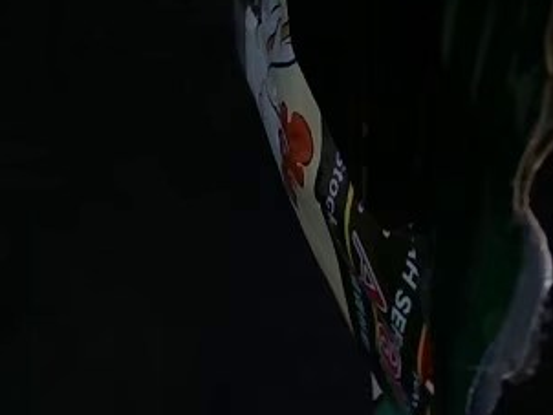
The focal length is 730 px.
Work out how far the spot at (231, 297) is from the camera's viewpoint. It's 64.6 cm away.
Estimate the camera's range to the spot at (165, 293). Approximately 65.4 cm.
How far is the spot at (249, 399) located from the spot at (13, 185)? Best guess: 28.4 cm.
